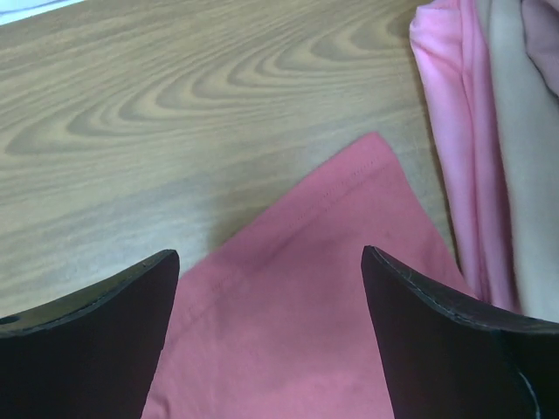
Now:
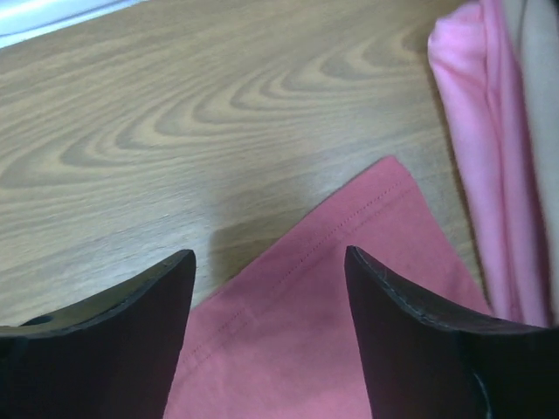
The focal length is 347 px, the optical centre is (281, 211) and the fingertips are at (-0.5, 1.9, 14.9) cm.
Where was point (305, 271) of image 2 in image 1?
[293, 236]
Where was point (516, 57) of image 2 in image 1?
[486, 42]
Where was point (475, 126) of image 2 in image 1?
[451, 106]
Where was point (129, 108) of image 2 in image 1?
[132, 82]
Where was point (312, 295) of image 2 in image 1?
[299, 258]
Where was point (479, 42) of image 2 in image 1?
[455, 27]
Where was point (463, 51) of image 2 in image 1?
[441, 36]
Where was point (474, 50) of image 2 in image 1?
[451, 34]
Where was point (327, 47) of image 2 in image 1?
[318, 30]
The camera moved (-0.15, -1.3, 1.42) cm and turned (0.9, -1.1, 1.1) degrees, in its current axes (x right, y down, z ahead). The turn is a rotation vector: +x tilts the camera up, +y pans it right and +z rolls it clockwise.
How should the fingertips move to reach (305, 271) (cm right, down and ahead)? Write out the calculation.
Match in image 1: (293, 236)
Lens distortion: small
Without the rotation = (293, 236) rotated by (-0.9, 1.1, -1.1) degrees = (300, 241)
Disparity in y = 241 - 271 = -30 px
Pixels from centre = 241 - 211 = 30 px
Depth = (focal length * move down - pixels from centre * move ahead) / disparity = (347 * (-1.3) - 30 * 1.42) / (-30) = (-451.1 - 42.6) / (-30) = -493.7 / (-30) = 16.5 cm
Right of the camera = (x - centre x) * depth / focal length = (305 - 281) * 16.5 / 347 = 1.1 cm
Down from the camera = (y - centre y) * depth / focal length = (271 - 211) * 16.5 / 347 = 2.9 cm
From the fingertips = (right, down, depth) - fingertips = (1.1, 2.9, 16.5) - (-0.5, 1.9, 14.9) = (1.6, 1.0, 1.6) cm
Between the fingers? no
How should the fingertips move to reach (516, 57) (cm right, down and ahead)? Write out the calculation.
Match in image 1: (486, 42)
Lens distortion: small
Without the rotation = (486, 42) rotated by (-0.9, 1.1, -1.1) degrees = (490, 43)
Disparity in x = 490 - 516 = -26 px
Pixels from centre = 490 - 281 = 209 px
Depth = (focal length * move right - pixels from centre * move ahead) / disparity = (347 * (-0.15) - 209 * 1.42) / (-26) = (-52.05 - 296.78) / (-26) = -348.83 / (-26) = 13.4 cm
Right of the camera ~ 9.2 cm
Down from the camera ~ -6.1 cm
From the fingertips = (right, down, depth) - fingertips = (9.2, -6.1, 13.4) - (-0.5, 1.9, 14.9) = (9.7, -8.0, -1.5) cm
Between the fingers? no
